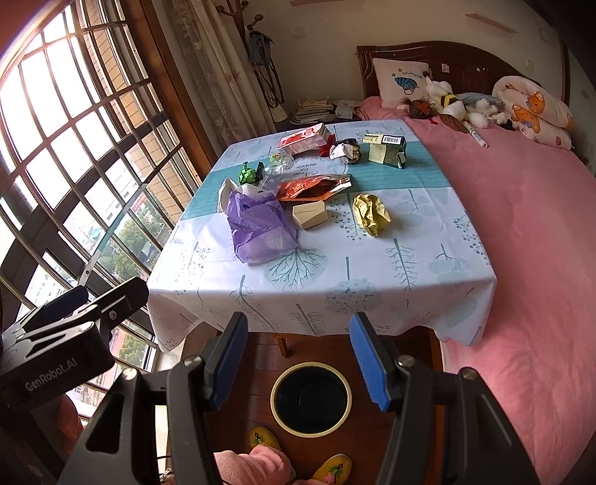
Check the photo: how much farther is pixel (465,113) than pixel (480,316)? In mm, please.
509 mm.
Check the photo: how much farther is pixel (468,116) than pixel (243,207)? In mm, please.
444 mm.
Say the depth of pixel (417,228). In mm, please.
343 mm.
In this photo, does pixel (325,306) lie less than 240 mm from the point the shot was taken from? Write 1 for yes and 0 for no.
0
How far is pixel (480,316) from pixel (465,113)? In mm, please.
1171 mm.
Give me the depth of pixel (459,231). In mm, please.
316 mm.
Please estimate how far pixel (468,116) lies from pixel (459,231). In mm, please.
1105 mm.
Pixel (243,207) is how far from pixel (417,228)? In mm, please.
293 mm.
